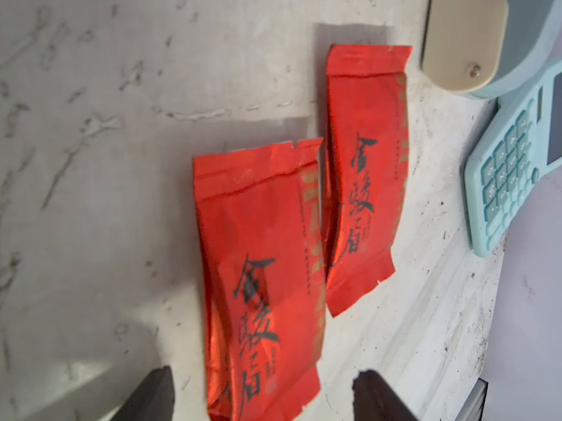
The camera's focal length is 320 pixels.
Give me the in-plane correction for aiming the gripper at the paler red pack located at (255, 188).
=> left: 0.4 cm, up: 4.8 cm
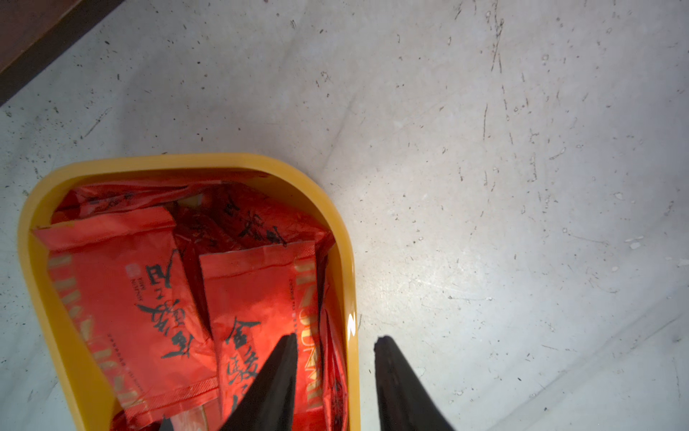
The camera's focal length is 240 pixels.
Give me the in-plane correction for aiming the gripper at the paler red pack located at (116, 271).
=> left: 9.9 cm, up: 1.8 cm
